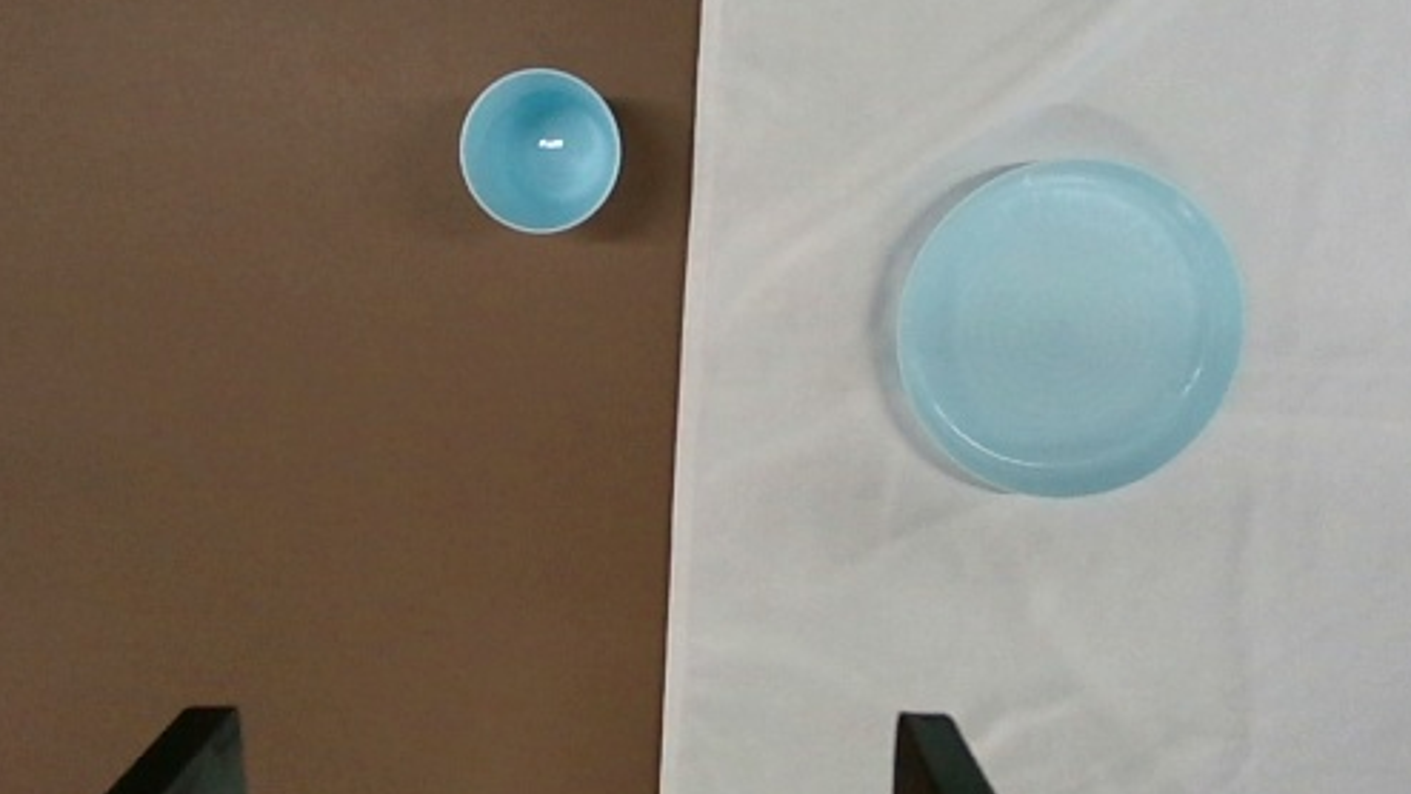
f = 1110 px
I'm curious how wide the blue plate is. 7.6 inches
Tell me the distance from the viewpoint to the upright blue cup. 23.6 inches
What distance is there between the blue plate located at x=1072, y=324 and the brown desk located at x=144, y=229? 20.4 inches
How far is the blue plate from where the picture was taken? 23.7 inches
